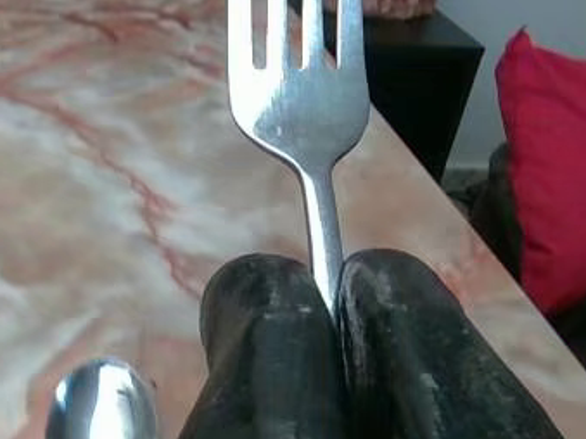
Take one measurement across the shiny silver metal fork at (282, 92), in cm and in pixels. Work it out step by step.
True size ≈ 2.3 cm
Opposite edges: (230, 92), (367, 92)
Size in the image = 367 − 230 = 137 px
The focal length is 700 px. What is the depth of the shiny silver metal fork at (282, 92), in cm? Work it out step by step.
Distance = focal length × true size ÷ size in the image = 700 × 2.3 ÷ 137 = 11.8 cm
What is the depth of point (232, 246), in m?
0.390
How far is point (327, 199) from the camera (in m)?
0.112
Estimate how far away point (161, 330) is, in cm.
32.9
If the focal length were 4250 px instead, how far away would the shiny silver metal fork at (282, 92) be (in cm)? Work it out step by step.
Distance = focal length × true size ÷ size in the image = 4250 × 2.3 ÷ 137 = 71.4 cm
